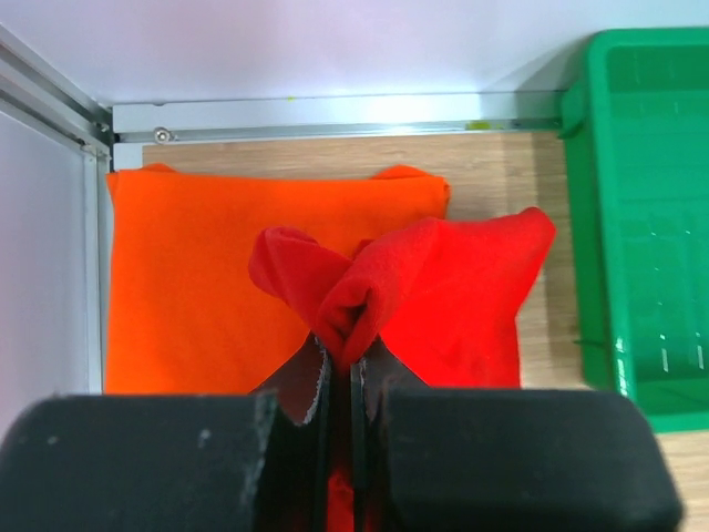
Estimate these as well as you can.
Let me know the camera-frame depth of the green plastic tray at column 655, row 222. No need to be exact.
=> 32 cm
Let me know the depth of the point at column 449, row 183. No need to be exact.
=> 32 cm
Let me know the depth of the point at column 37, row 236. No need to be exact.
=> 28 cm
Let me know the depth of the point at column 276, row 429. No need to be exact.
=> 4 cm
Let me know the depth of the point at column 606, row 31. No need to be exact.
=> 26 cm
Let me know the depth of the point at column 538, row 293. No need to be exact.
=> 31 cm
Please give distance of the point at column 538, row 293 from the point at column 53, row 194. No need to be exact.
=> 35 cm
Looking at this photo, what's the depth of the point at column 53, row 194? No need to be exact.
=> 30 cm
